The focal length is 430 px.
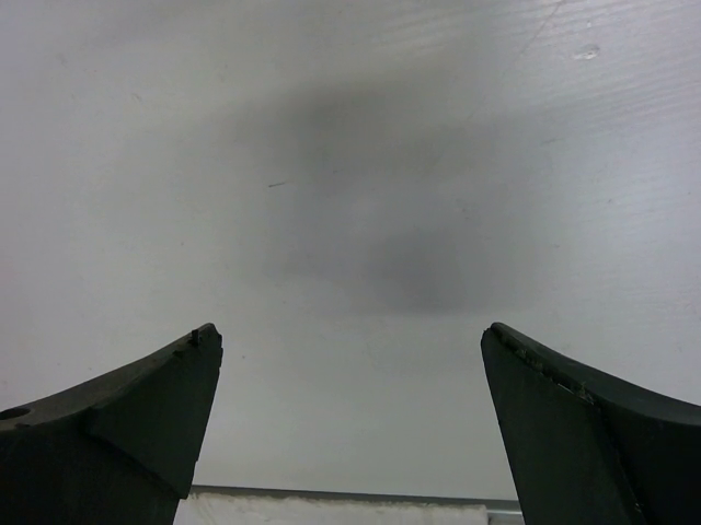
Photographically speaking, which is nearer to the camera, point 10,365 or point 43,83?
point 43,83

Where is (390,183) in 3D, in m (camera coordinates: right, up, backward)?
(0.017, 0.040, -0.209)

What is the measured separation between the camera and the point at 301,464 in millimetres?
354

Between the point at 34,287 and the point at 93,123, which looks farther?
the point at 34,287

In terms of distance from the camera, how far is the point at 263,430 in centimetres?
34.1

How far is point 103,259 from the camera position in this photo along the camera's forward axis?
0.279 metres

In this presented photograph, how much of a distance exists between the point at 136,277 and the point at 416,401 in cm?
20.2

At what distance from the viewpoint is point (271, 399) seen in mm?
317

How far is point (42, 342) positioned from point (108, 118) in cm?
22.3

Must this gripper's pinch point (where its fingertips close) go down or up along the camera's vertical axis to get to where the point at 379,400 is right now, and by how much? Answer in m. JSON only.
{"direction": "down", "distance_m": 0.069}

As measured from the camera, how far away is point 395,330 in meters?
0.257

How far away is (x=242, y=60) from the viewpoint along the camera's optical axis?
19.3 cm

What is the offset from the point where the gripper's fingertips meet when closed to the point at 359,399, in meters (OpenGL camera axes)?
(0.005, -0.069, -0.147)

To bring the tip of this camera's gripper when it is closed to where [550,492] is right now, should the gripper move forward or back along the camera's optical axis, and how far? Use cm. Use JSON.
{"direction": "back", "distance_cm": 5.1}

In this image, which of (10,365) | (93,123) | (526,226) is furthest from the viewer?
(10,365)

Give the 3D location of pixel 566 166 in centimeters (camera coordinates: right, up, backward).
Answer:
(9.2, 4.3, -18.7)

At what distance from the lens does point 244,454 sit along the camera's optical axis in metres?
0.366

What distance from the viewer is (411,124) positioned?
192 millimetres

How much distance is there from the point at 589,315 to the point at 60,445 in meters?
0.230

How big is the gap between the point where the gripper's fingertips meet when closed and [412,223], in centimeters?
8.8

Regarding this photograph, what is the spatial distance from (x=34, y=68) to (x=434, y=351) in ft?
0.865

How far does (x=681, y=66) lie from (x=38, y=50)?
286 mm

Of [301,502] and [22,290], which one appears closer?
[22,290]

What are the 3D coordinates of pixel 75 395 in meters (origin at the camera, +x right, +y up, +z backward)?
(-0.057, -0.026, -0.086)

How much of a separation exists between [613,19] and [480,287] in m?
0.128

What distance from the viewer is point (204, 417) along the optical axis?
0.431 feet

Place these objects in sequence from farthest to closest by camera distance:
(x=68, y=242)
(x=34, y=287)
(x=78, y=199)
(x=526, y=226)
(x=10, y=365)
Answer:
1. (x=10, y=365)
2. (x=34, y=287)
3. (x=68, y=242)
4. (x=78, y=199)
5. (x=526, y=226)
